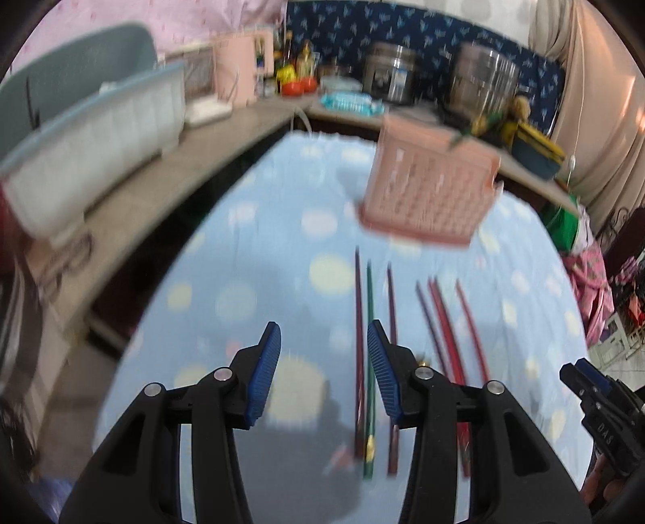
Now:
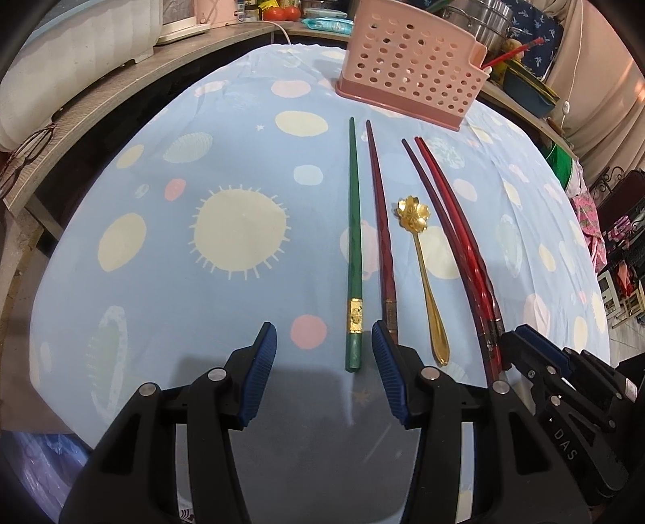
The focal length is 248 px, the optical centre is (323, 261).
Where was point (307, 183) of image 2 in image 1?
[340, 350]
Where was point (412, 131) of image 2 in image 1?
[426, 268]
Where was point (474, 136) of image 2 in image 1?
[482, 250]
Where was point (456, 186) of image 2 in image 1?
[459, 326]
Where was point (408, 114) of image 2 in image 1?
[424, 243]
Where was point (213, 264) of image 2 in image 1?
[277, 418]
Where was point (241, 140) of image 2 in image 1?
[282, 300]
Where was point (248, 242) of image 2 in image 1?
[301, 403]
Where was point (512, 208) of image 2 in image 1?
[507, 331]
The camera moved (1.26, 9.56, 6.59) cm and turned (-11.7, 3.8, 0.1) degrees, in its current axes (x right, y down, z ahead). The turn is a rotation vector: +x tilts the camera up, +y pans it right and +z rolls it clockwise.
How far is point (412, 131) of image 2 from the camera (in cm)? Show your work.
Match in image 1: (426, 268)
Lens distortion: too large to triangulate
Depth ≈ 24.3 cm
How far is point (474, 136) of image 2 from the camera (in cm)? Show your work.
Match in image 1: (482, 250)
Lens distortion: too large to triangulate
Depth ≈ 28.2 cm
